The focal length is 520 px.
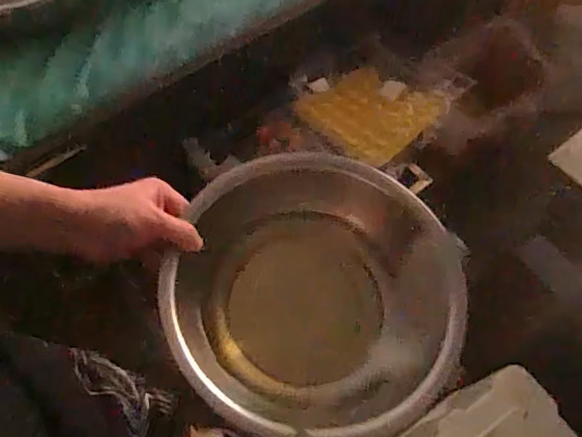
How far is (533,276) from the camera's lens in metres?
0.80

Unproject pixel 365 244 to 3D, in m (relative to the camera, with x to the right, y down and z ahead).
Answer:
(0.080, 0.028, 0.566)

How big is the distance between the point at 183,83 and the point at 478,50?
30.12 inches

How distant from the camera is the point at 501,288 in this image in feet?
2.73

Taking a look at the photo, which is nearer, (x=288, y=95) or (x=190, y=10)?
(x=190, y=10)

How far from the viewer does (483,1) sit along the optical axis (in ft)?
4.50

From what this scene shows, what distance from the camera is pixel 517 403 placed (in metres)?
0.81

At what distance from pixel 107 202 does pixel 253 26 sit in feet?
2.50

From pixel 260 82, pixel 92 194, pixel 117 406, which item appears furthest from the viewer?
pixel 260 82

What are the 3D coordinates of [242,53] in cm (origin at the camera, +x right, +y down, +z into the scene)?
(-11.4, -38.3, 121.1)

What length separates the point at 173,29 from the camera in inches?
44.99

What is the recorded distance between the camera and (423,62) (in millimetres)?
1382

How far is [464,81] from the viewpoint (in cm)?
136.3

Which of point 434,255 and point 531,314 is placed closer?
point 434,255

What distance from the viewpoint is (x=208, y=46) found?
1162mm

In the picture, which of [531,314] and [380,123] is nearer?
[531,314]

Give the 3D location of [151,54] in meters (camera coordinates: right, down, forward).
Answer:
(-0.324, -0.380, 1.198)

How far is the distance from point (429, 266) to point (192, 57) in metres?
0.85

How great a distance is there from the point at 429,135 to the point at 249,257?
2.868ft

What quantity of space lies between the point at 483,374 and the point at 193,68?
2.902 feet

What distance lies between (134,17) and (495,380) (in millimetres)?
1016

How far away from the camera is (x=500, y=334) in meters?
0.85

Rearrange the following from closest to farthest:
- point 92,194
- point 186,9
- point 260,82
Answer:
point 92,194, point 186,9, point 260,82
